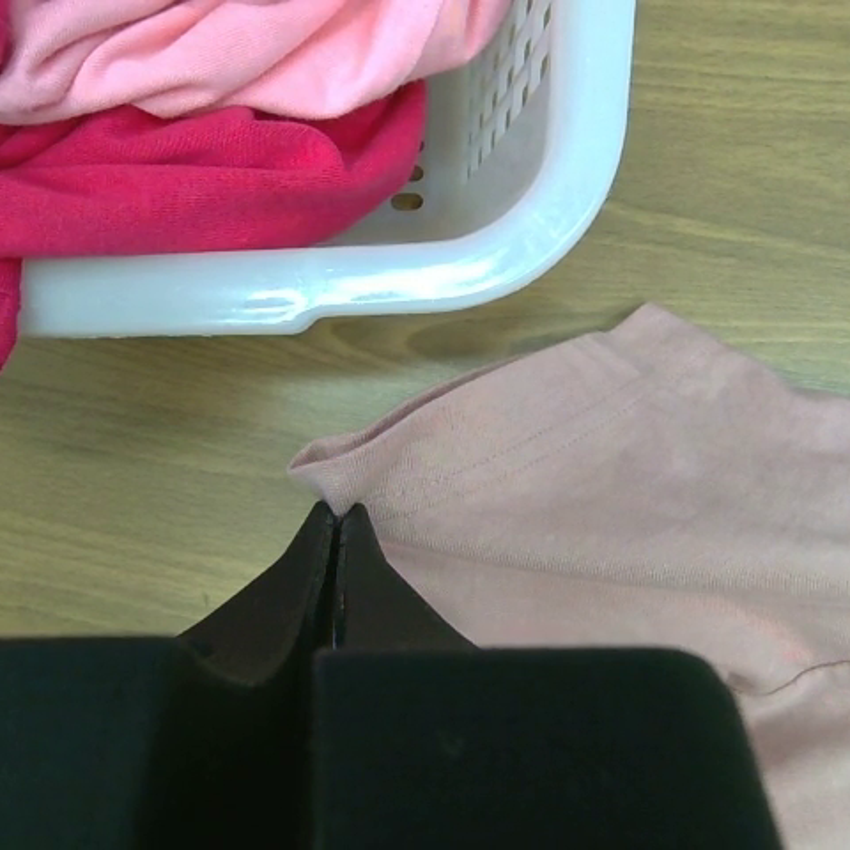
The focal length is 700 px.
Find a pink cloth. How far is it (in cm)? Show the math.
Pixel: (284, 57)
Edges: (9, 61), (466, 61)
Span in pixels = 466 − 9 = 457 px
Actual span ≈ 10.3 cm
Depth = focal length × actual span ÷ span in pixels = 700 × 10.3 ÷ 457 = 15.8 cm
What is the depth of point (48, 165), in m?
0.14
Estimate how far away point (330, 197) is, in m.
0.16
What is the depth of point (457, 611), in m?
0.24
